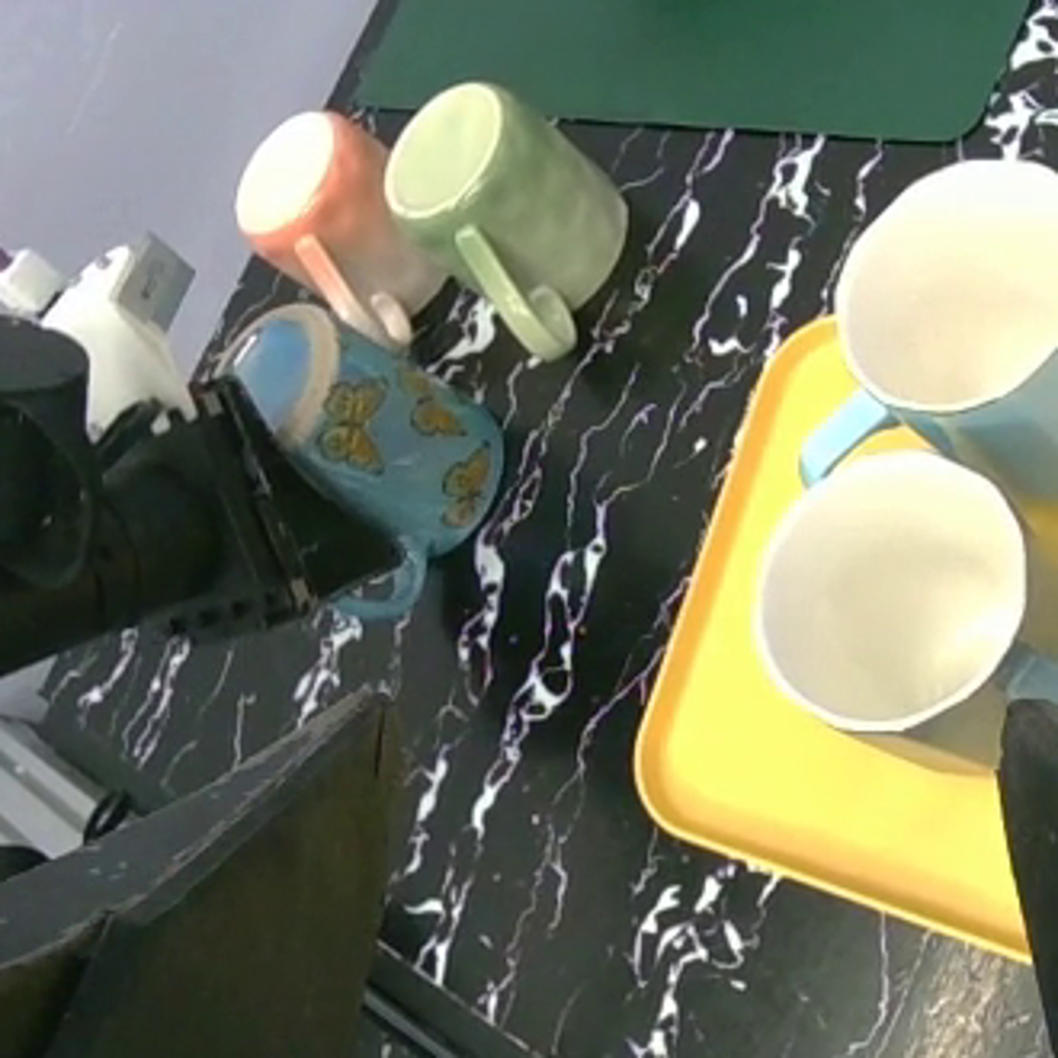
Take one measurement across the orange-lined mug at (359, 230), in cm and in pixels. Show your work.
True size ≈ 11.5 cm
Edges: (257, 149), (435, 290)
Size in the image = sqrt((435 - 257)^2 + (290 - 149)^2) = 227 px
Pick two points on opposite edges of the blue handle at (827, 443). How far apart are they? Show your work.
True size ≈ 3.2 cm
Edges: (798, 465), (881, 404)
Size in the image = sqrt((881 - 798)^2 + (465 - 404)^2) = 103 px
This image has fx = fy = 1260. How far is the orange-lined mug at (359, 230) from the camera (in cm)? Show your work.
Distance = focal length * true size / size in the image = 1260 * 11.5 / 227 = 63.8 cm
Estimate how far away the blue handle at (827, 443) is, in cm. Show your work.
Distance = focal length * true size / size in the image = 1260 * 3.2 / 103 = 39.1 cm
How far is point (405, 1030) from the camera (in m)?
0.531
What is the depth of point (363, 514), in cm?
56.8
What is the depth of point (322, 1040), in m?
0.119
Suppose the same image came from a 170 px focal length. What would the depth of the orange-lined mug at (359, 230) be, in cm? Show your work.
Distance = focal length * true size / size in the image = 170 * 11.5 / 227 = 8.6 cm
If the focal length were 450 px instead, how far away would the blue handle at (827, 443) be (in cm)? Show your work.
Distance = focal length * true size / size in the image = 450 * 3.2 / 103 = 14.0 cm
